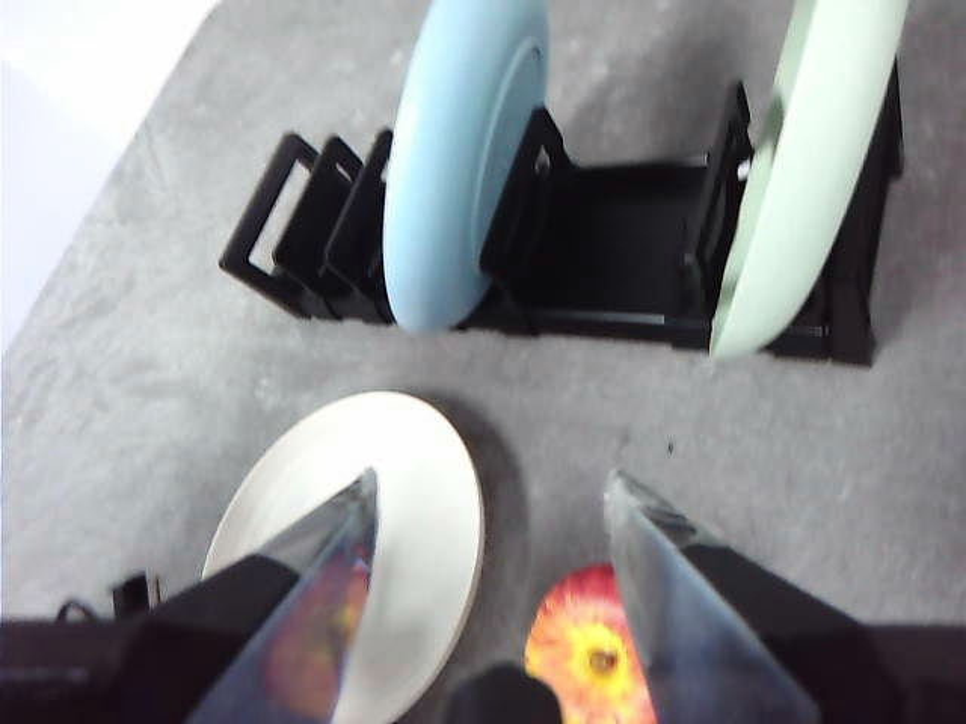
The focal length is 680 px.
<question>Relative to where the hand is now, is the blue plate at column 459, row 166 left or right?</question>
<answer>Left.</answer>
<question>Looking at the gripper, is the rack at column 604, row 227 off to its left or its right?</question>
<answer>Right.</answer>
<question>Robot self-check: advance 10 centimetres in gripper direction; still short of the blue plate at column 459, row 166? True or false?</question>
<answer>True.</answer>
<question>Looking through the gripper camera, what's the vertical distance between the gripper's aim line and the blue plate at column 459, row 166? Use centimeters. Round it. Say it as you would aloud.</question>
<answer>Up: five centimetres.</answer>
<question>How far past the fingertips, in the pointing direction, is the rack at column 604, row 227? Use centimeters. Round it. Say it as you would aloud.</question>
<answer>Thirty-one centimetres.</answer>
